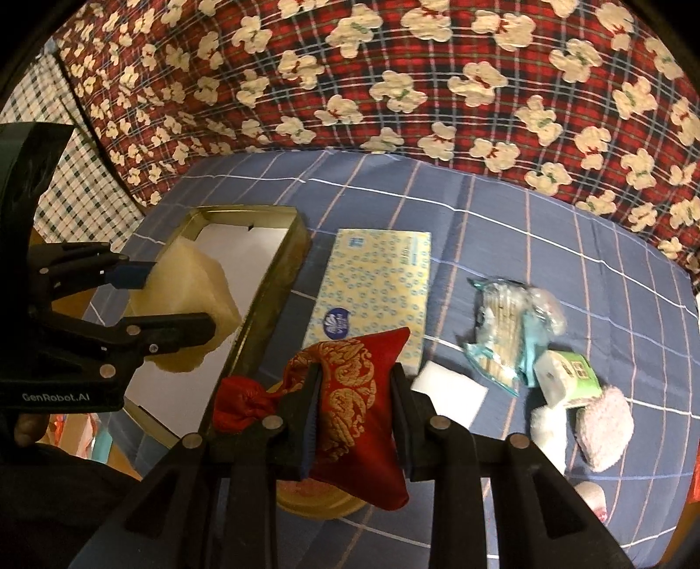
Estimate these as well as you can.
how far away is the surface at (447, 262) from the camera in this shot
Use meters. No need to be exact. 0.29 m
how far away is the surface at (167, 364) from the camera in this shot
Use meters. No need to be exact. 0.13 m
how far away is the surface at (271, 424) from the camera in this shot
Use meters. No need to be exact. 0.08 m
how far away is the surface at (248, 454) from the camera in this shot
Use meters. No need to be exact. 0.06 m
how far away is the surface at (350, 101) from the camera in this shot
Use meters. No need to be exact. 0.32 m
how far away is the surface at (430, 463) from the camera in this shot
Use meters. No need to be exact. 0.06 m
